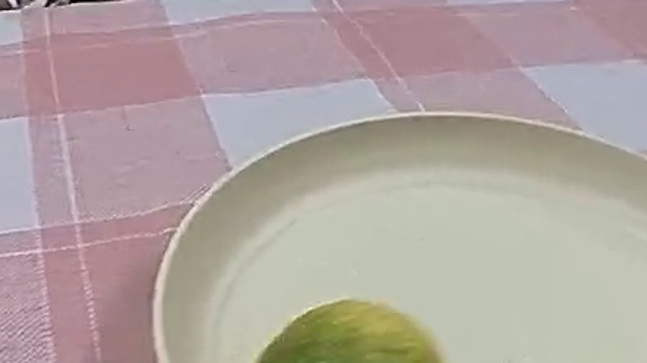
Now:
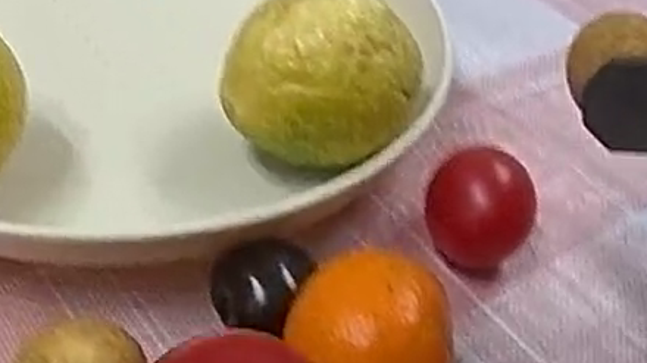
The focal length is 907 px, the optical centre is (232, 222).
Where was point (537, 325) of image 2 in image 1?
out of view
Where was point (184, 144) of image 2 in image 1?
out of view
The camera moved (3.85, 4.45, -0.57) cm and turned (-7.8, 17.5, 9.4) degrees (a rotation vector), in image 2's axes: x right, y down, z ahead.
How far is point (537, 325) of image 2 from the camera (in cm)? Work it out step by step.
Match in image 1: out of view, so can't triangulate
Depth by eye ≈ 21.1 cm
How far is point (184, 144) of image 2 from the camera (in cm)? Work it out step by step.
Match in image 1: out of view, so can't triangulate
Depth by eye ≈ 24.5 cm
